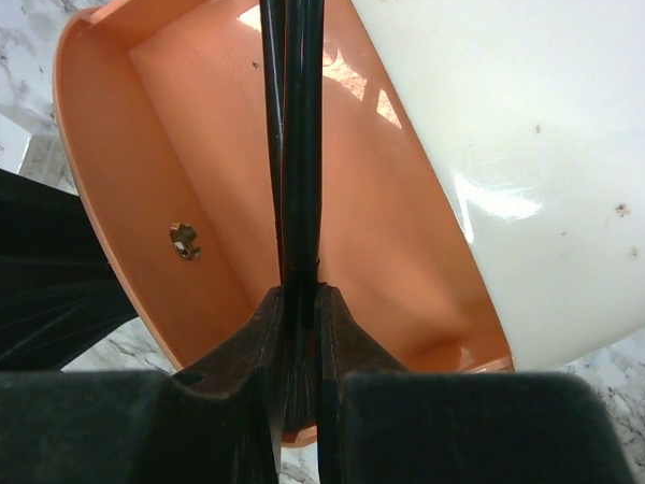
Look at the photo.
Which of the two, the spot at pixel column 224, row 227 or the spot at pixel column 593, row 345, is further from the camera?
The spot at pixel column 224, row 227.
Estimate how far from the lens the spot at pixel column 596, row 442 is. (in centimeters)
Approx. 3.0 cm.
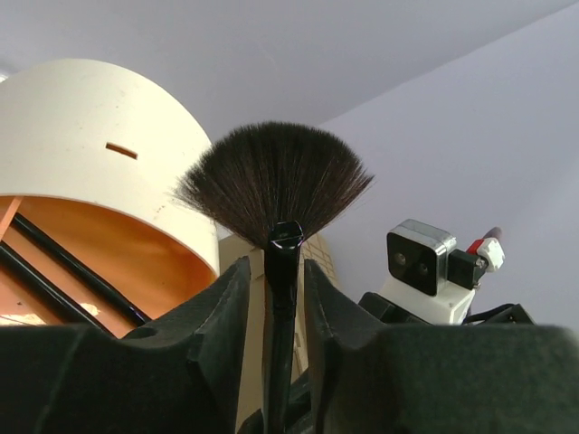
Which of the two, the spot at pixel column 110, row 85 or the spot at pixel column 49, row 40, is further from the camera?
The spot at pixel column 49, row 40.
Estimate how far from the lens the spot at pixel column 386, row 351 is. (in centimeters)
Approx. 3.4 cm.
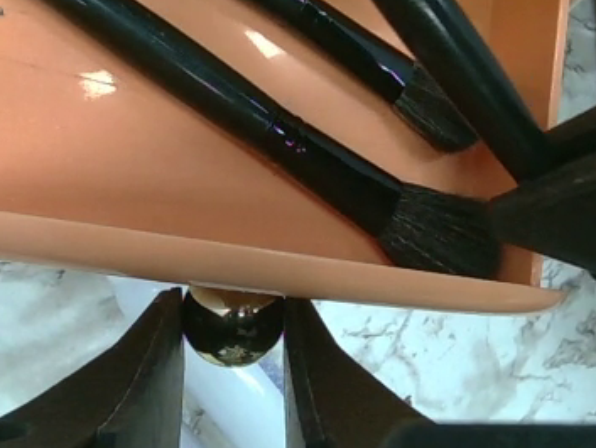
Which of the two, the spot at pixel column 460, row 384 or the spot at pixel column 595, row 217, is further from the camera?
The spot at pixel column 460, row 384.
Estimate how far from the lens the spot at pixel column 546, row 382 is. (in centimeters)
Approx. 47.7 cm.
